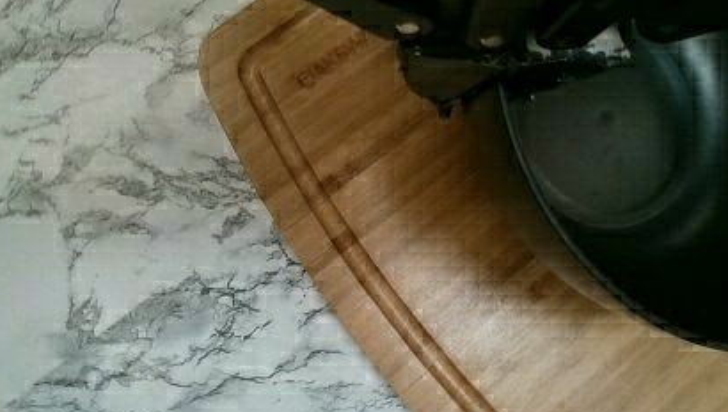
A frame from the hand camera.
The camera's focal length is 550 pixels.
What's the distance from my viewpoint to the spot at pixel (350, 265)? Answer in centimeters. About 22.6 cm.
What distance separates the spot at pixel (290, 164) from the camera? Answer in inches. About 9.0 in.
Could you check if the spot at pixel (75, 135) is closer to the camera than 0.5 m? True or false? True.
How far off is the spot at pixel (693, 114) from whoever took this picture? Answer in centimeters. About 23.5 cm.
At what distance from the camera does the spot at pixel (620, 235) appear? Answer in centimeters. About 22.4 cm.
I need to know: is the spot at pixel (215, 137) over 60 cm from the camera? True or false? False.
